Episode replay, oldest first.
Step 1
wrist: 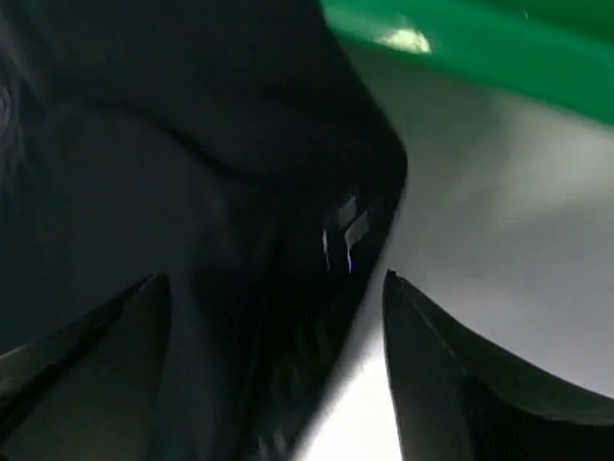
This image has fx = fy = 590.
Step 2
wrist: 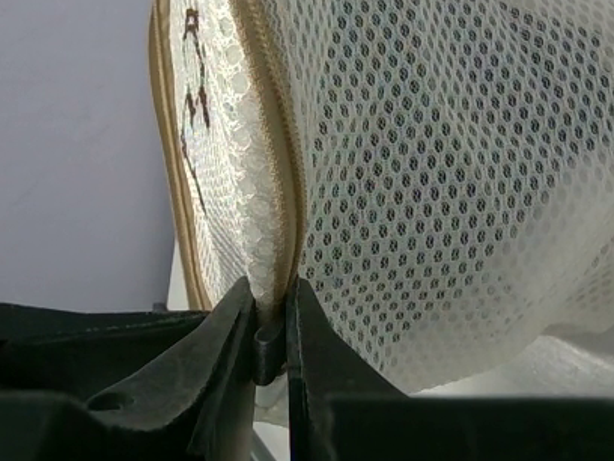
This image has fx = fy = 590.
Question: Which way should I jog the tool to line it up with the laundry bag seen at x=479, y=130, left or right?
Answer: right

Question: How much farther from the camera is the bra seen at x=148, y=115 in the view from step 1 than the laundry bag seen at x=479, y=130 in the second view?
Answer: 2.5 cm

